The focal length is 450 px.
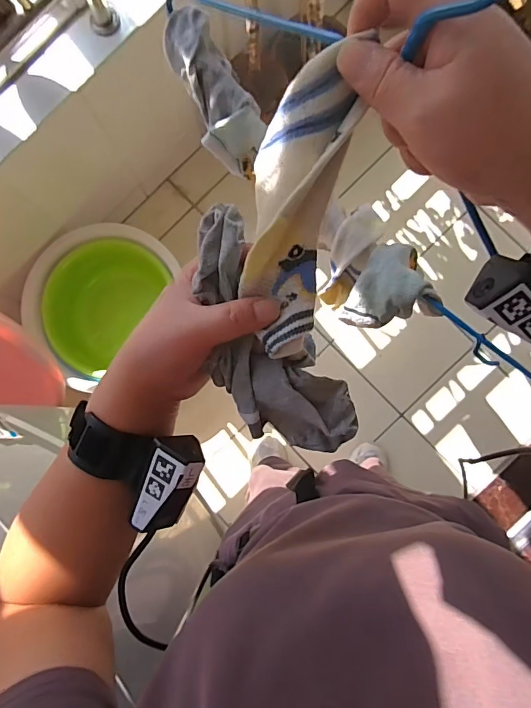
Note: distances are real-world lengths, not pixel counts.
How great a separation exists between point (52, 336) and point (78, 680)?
46.07 inches

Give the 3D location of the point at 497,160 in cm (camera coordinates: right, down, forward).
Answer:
(9.8, -8.1, 20.0)

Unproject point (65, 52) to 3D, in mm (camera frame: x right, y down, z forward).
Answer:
(-428, -638, 1016)

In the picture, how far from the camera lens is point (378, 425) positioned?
136.0cm

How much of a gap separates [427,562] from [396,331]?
1200mm

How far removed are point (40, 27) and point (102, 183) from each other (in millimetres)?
384

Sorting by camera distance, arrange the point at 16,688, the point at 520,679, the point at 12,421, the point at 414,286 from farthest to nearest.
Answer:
the point at 12,421
the point at 414,286
the point at 16,688
the point at 520,679

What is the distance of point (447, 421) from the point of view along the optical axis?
1.357m

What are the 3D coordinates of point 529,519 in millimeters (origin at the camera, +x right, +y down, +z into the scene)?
(766, 484, 1278)

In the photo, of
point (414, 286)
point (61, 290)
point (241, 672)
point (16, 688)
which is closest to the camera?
point (241, 672)

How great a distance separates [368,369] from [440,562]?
1161 mm

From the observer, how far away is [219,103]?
0.382 meters

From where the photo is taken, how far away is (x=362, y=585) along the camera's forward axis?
0.246m

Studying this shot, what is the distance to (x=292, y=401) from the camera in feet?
0.931

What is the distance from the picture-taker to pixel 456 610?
0.217 metres

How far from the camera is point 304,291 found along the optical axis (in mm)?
269

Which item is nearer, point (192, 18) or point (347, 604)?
point (347, 604)

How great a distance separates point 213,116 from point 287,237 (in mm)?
191

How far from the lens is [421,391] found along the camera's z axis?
1.369 m

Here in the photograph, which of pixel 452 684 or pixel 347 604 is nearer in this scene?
pixel 452 684

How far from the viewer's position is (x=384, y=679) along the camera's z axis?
19.8 cm

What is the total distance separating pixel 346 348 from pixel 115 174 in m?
0.840
